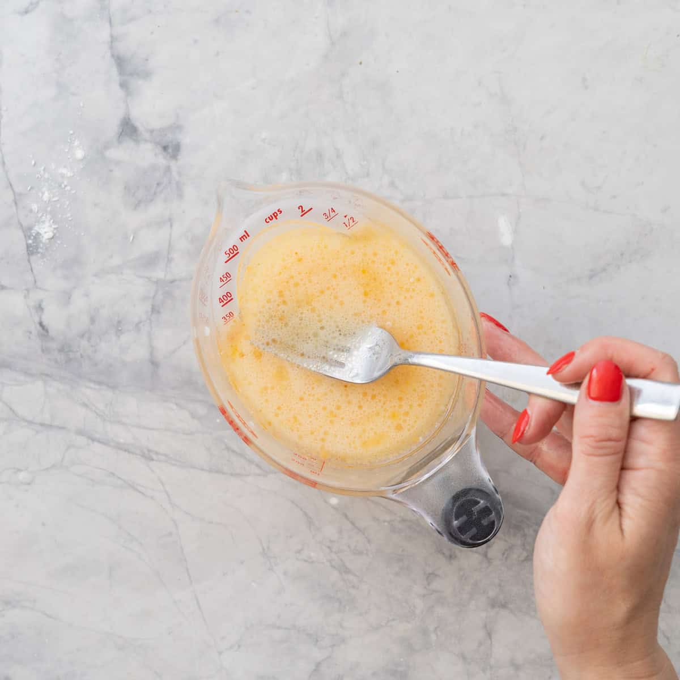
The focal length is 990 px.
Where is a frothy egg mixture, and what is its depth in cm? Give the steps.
Pixel: (326, 310)
Opposite edges: (297, 227), (383, 462)
Span in the image = sqrt((383 - 297)^2 + (462 - 227)^2) = 250 px
Real span: about 9.7 cm
Distance = focal length * real span / span in the image = 990 * 9.7 / 250 = 38.4 cm
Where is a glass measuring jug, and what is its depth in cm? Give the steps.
Pixel: (400, 478)
Opposite edges: (224, 184), (482, 543)
Span in the image = sqrt((482 - 224)^2 + (543 - 184)^2) = 442 px
Real span: about 17.3 cm
Distance = focal length * real span / span in the image = 990 * 17.3 / 442 = 38.7 cm
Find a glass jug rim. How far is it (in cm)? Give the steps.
Pixel: (460, 279)
Opposite edges: (264, 186), (430, 475)
Span in the image = sqrt((430 - 264)^2 + (475 - 186)^2) = 333 px
Real span: about 12.8 cm
Distance = focal length * real span / span in the image = 990 * 12.8 / 333 = 38.1 cm
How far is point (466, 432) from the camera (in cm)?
37.3
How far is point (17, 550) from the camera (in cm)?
42.3
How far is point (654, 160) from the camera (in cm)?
42.0
